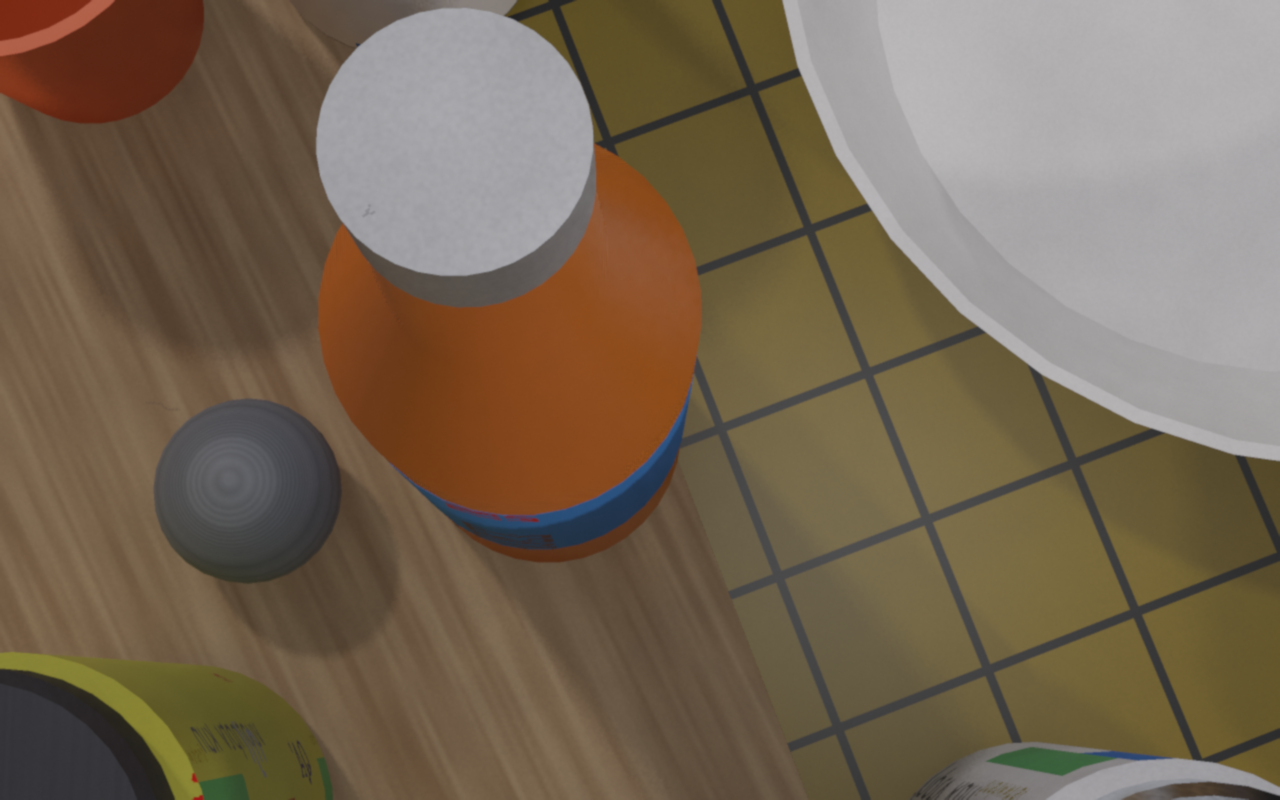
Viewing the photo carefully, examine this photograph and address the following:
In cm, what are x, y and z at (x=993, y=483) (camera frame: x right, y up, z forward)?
(8.0, -1.9, 43.5)

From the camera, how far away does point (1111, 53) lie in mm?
446

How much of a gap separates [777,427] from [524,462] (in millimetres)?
160

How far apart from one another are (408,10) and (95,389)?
0.370 feet

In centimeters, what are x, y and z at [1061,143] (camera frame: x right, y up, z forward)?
(9.7, 5.9, 44.3)

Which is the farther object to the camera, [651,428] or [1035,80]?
[1035,80]

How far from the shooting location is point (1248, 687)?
42.8cm

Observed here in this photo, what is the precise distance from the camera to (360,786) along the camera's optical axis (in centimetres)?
42.5

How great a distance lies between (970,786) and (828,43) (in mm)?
159

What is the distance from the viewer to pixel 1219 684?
0.428 meters

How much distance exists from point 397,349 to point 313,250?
0.185 metres

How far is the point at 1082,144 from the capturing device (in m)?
0.443

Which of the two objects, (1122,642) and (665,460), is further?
(1122,642)

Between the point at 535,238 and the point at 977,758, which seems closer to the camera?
the point at 535,238

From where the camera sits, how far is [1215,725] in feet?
1.400

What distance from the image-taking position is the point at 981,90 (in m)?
0.445

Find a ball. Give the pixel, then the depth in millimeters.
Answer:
[247, 491], 395 millimeters

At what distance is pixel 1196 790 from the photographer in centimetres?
29.1
